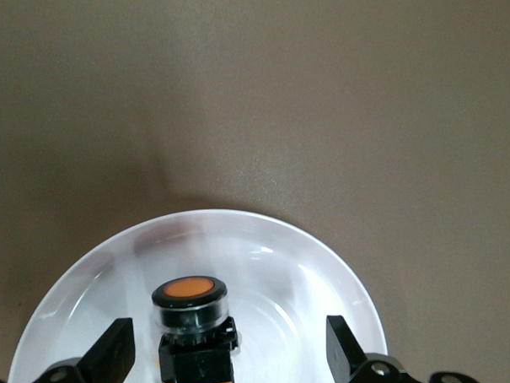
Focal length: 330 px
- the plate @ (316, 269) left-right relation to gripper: Right
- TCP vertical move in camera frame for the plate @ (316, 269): Up
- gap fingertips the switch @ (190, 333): 2.8 centimetres
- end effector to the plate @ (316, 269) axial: 0.9 centimetres
